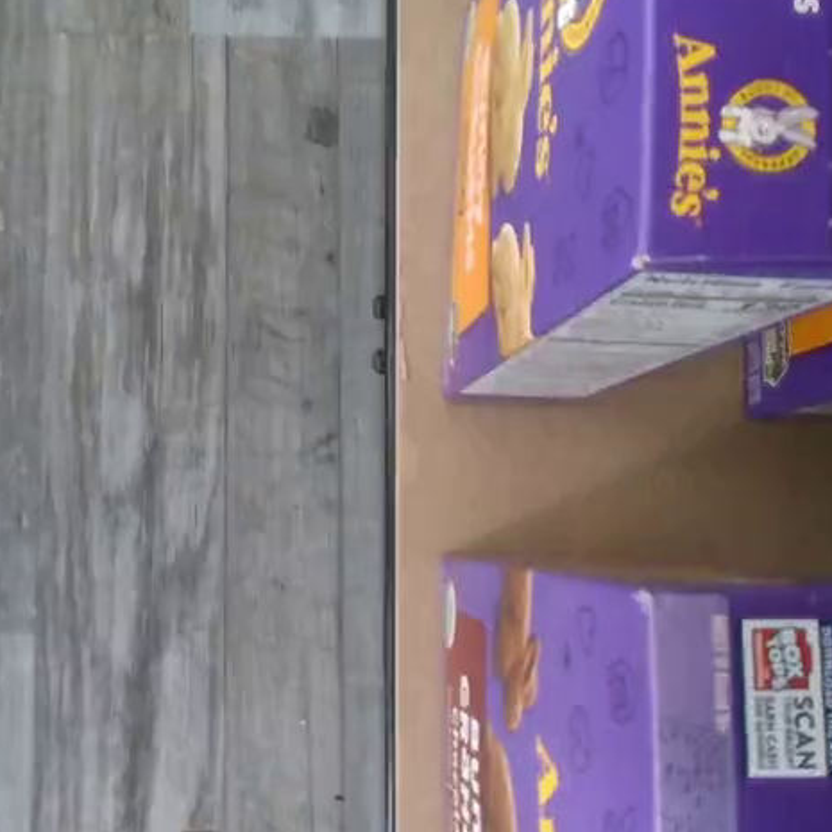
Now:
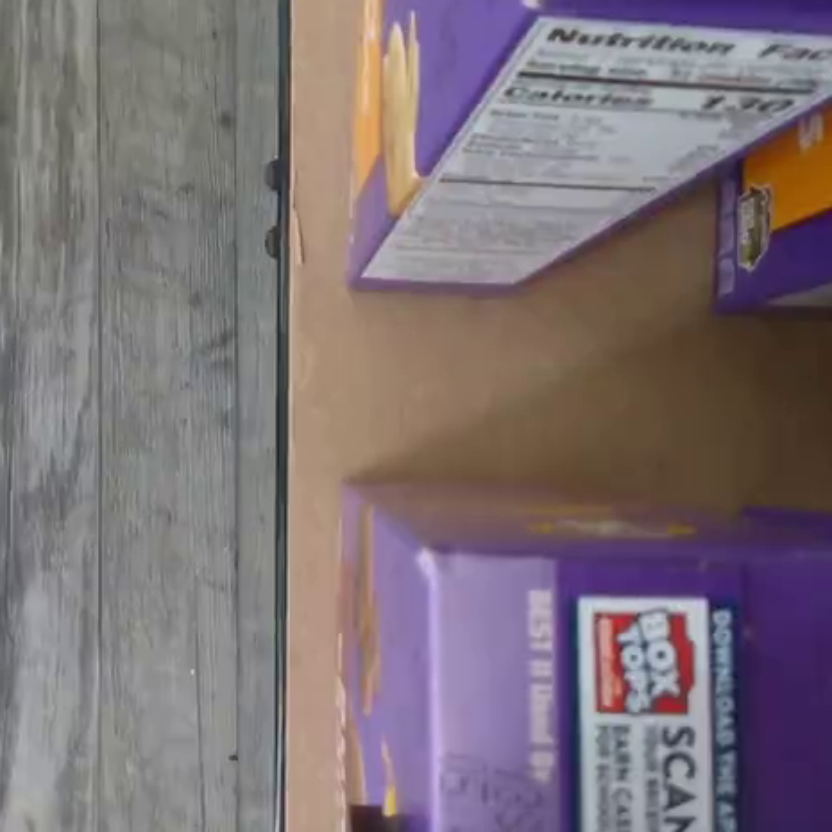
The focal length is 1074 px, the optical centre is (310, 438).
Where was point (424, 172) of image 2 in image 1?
[538, 335]
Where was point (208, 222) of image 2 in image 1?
[316, 341]
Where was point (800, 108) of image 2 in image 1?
[805, 308]
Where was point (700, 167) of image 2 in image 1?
[736, 334]
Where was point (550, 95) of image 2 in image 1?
[638, 302]
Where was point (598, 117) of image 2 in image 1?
[669, 311]
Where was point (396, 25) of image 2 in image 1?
[508, 225]
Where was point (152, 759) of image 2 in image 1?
[270, 798]
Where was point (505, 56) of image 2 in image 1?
[615, 285]
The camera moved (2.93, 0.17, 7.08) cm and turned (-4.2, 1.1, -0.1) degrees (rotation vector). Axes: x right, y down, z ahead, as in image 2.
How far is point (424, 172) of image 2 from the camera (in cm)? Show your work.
Match in image 1: (538, 335)
Lens distortion: small
Without the rotation = (538, 335) rotated by (4.2, -1.1, 0.1) degrees = (519, 256)
Disparity in x = 519 − 424 = 95 px
Pixels from centre = 519 − 310 = 209 px
Depth = (focal length × move right − pixels from centre × move ahead) ÷ disparity = (1074 × 2.93 − 209 × 7.08) ÷ 95 = (3146.82 − 1479.72) ÷ 95 = 1667.1 ÷ 95 = 17.5 cm
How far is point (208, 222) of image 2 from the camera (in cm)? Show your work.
Match in image 1: (316, 341)
Lens distortion: small
Without the rotation = (316, 341) rotated by (4.2, -1.1, 0.1) degrees = (296, 261)
Disparity in x = 296 − 208 = 88 px
Pixels from centre = 296 − 310 = -14 px
Depth = (focal length × move right − pixels from centre × move ahead) ÷ disparity = (1074 × 2.93 − (-14) × 7.08) ÷ 88 = (3146.82 − (-99.12)) ÷ 88 = 3245.94 ÷ 88 = 36.9 cm
